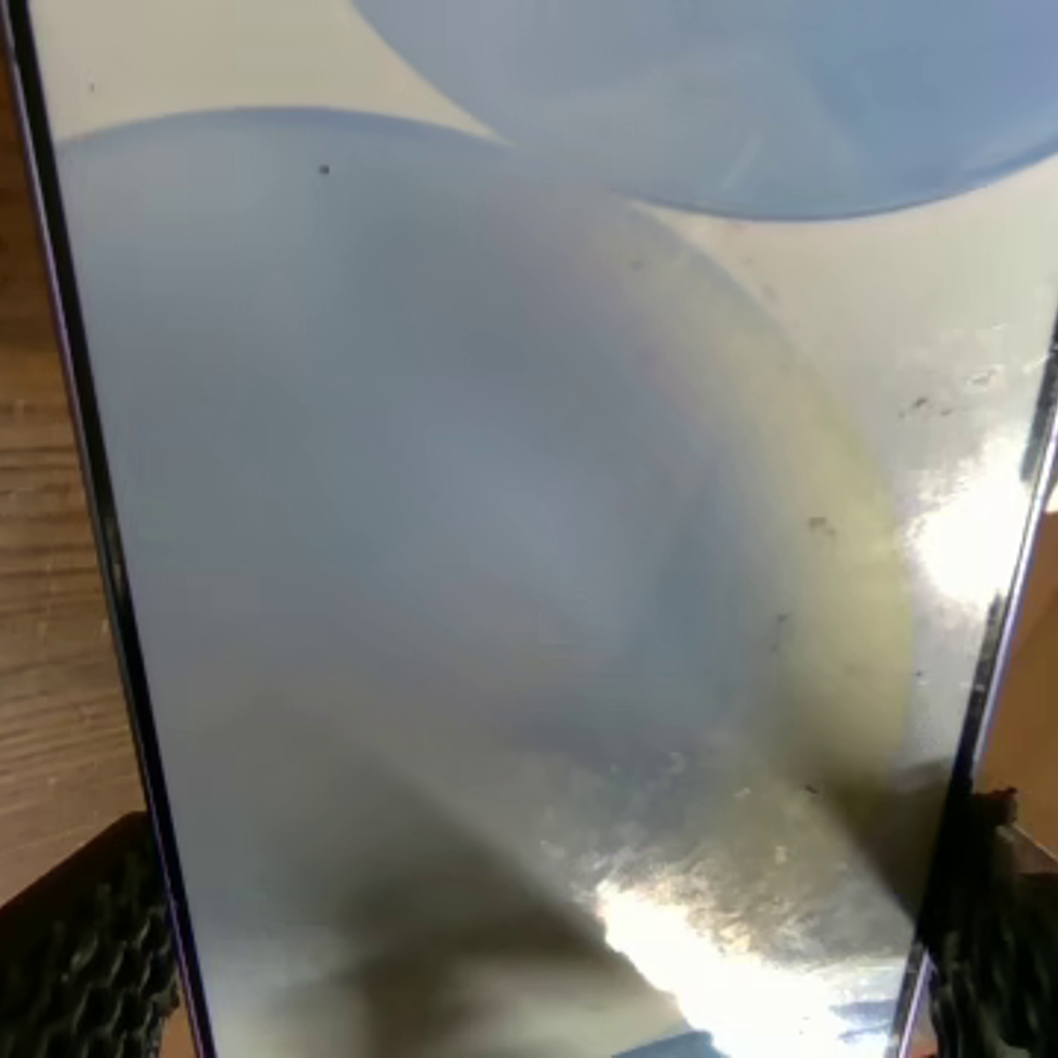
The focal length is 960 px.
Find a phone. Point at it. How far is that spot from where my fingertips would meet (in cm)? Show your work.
Where the fingertips would meet: pixel (510, 869), depth ≈ 9.5 cm
Phone: pixel (571, 295), depth ≈ 6.6 cm
Ahead = object depth - fingertip depth = 6.6 - 9.5 = -2.9 cm
Right of the fingertips ≈ 0.5 cm
Down from the fingertips ≈ -5.0 cm
Total distance = √(ahead² + right² + down²) = √((-2.9)² + 0.5² + (-5.0)²) = 5.8 cm
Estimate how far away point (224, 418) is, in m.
0.068
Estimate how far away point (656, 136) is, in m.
0.062
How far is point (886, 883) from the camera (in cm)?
8.9
